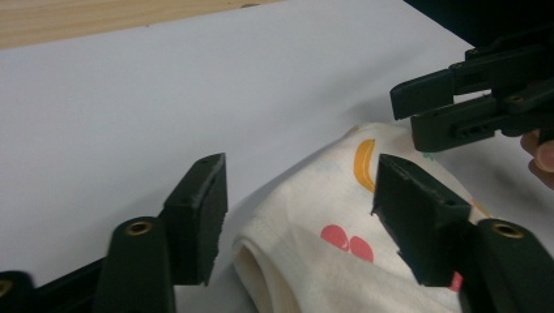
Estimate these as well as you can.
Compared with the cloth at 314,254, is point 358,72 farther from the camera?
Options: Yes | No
Yes
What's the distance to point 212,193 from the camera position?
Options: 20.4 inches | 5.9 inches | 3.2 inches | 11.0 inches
3.2 inches
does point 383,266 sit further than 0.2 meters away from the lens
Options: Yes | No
No
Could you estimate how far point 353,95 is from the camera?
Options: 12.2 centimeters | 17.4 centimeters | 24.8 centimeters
24.8 centimeters
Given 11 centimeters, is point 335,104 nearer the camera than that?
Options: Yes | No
No
